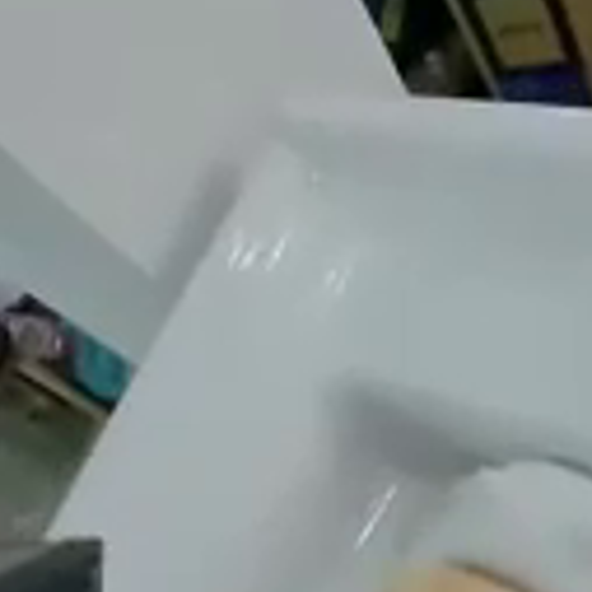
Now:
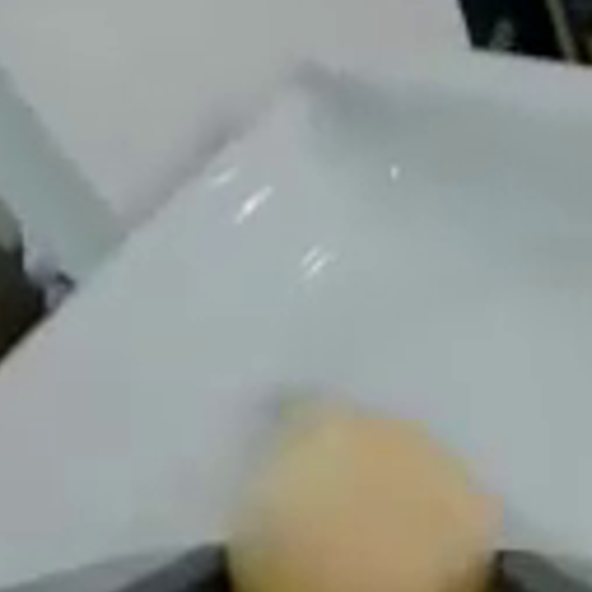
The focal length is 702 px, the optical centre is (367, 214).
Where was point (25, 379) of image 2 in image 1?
[136, 427]
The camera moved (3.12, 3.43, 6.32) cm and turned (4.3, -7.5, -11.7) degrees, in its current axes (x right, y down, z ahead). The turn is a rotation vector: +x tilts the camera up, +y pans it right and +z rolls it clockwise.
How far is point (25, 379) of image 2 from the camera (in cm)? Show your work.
In image 1: (136, 427)
Lens distortion: too large to triangulate
Estimated depth ≈ 19.5 cm
